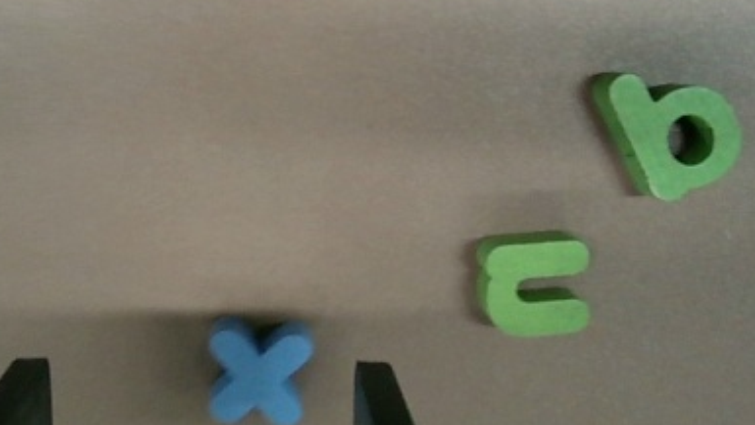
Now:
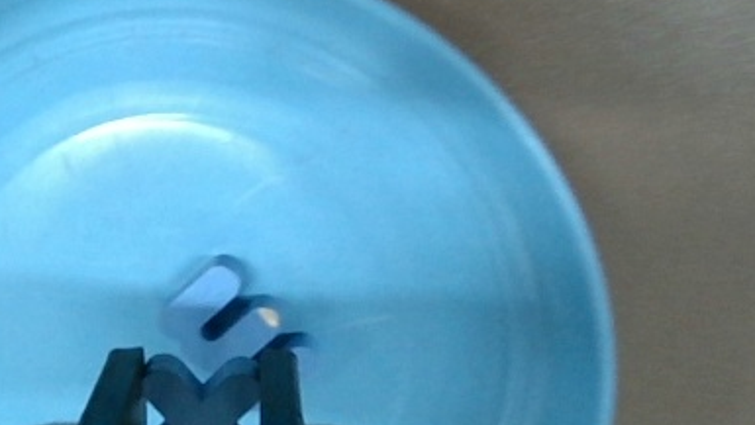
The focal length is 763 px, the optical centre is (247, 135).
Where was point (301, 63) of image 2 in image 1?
out of view
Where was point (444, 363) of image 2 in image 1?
out of view
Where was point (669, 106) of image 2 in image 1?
out of view
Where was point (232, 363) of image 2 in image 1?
moved
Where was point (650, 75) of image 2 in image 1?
out of view
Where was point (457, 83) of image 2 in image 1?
out of view
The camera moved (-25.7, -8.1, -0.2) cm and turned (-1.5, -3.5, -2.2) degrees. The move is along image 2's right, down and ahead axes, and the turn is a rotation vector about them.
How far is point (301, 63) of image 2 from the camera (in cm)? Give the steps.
In image 1: out of view, so can't triangulate
Estimated depth ≈ 17.4 cm
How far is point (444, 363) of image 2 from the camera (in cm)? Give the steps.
In image 1: out of view, so can't triangulate
Estimated depth ≈ 18.7 cm
